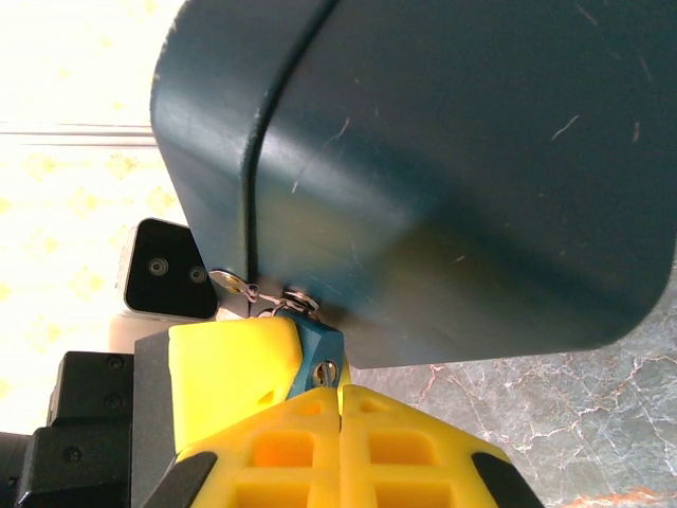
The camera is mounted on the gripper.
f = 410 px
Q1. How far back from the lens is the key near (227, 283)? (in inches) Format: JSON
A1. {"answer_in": 4.8}

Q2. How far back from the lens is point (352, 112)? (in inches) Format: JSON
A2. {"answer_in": 2.3}

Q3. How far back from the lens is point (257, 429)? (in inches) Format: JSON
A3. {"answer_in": 2.8}

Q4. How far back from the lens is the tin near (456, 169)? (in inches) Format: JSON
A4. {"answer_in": 2.3}

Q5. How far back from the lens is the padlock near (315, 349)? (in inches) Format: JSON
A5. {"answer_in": 4.2}

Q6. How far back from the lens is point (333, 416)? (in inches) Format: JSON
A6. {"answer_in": 3.0}

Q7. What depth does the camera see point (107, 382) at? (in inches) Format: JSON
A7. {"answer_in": 5.9}

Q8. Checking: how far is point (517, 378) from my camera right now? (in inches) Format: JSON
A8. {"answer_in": 8.1}

